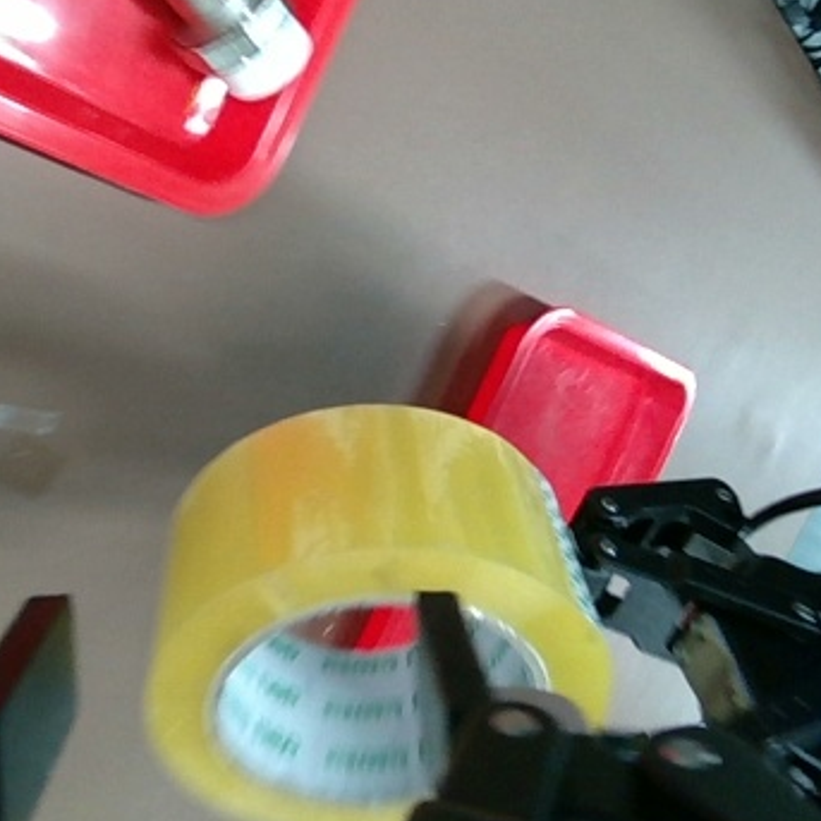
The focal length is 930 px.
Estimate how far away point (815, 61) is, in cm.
75.8
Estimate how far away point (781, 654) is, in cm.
26.0
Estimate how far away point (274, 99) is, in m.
0.403
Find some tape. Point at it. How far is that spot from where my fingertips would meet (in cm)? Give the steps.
Where the fingertips would meet: pixel (246, 636), depth ≈ 16.4 cm
Tape: pixel (341, 508), depth ≈ 22.3 cm
Forward = object depth - fingertip depth = 22.3 - 16.4 = 5.9 cm
Right of the fingertips ≈ 1.9 cm
Down from the fingertips ≈ -0.9 cm
Straight-line distance = √(forward² + right² + down²) = √(5.9² + 1.9² + (-0.9)²) = 6.3 cm
